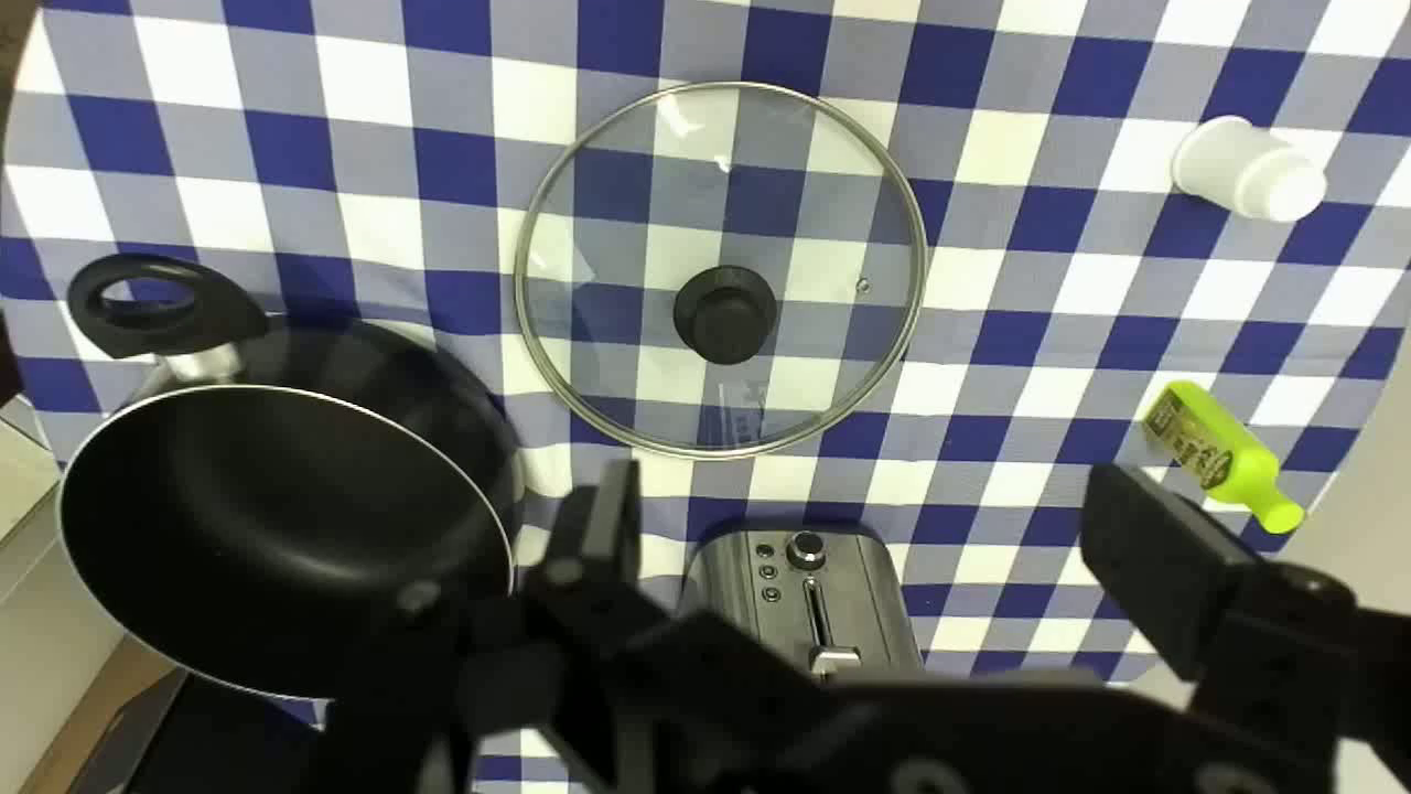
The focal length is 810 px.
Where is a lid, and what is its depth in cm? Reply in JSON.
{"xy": [722, 251], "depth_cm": 48.2}
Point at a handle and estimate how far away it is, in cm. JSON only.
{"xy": [217, 321], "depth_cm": 37.7}
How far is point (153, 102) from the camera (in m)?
0.418
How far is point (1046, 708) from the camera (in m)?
0.093
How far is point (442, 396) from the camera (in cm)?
46.5
